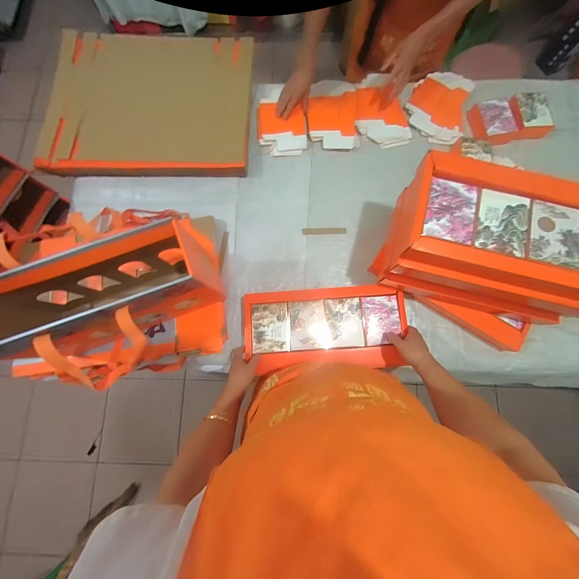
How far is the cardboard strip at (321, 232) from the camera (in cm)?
76.0
